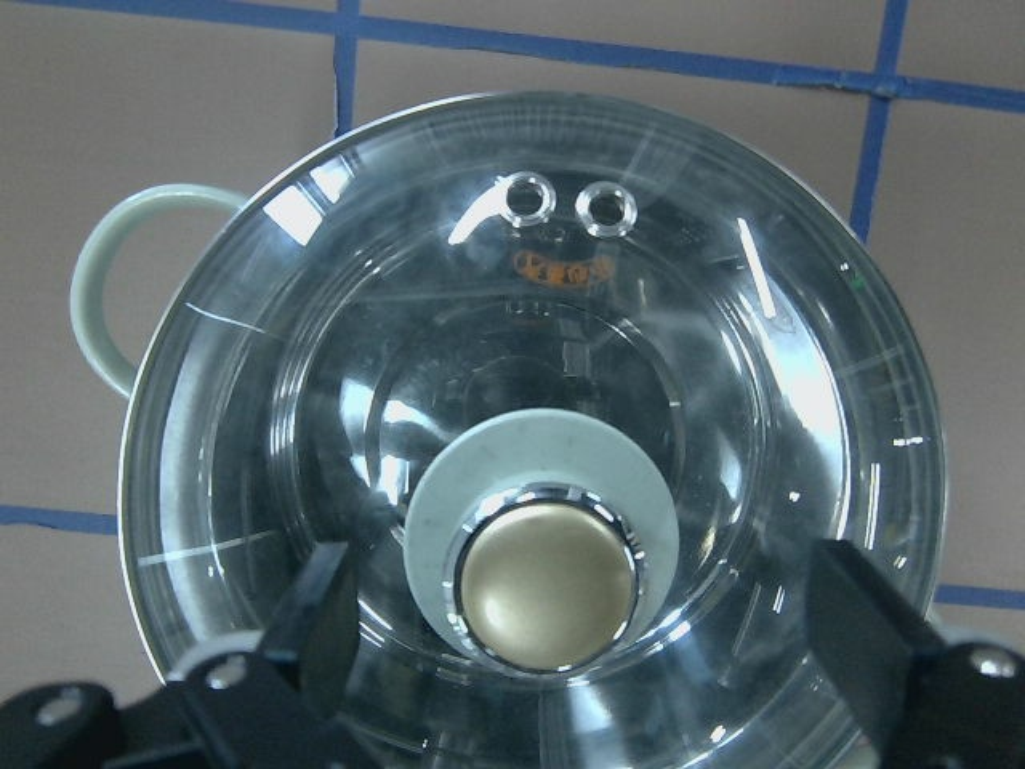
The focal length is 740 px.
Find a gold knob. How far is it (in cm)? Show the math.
Pixel: (545, 582)
Edge pixels: (479, 642), (614, 529)
Apparent span = sqrt((614 - 479)^2 + (642 - 529)^2) = 176 px
Actual span: about 3.6 cm
Distance = focal length * actual span / apparent span = 740 * 3.6 / 176 = 15.1 cm
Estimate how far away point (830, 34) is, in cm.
31.9
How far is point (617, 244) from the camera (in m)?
0.196
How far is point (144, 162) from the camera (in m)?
0.315
